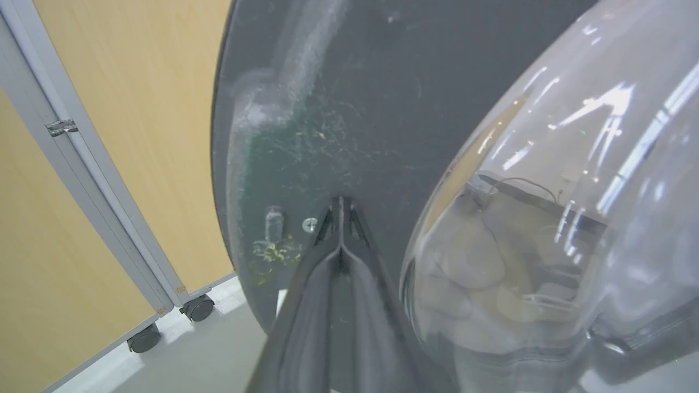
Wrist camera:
The distance between the lens and the spot at pixel <87, 207> is 38cm.
Of the yellow partition panel at pixel <137, 137> and the spot at pixel <137, 314>, the one with the larger depth is the spot at pixel <137, 314>.
Comparing the spot at pixel <192, 262> with the spot at pixel <54, 276>, the nearer to the camera is the spot at pixel <54, 276>.
From the yellow partition panel at pixel <137, 137> to the spot at pixel <87, 207> it is 14cm.
Comparing the spot at pixel <183, 131> and the spot at pixel <142, 269>, the smaller distance from the camera belongs to the spot at pixel <183, 131>.
The camera is separated from the spot at pixel <98, 45> by 30cm.
The distance from the spot at pixel <54, 276> to the spot at pixel <192, 262> is 21cm.
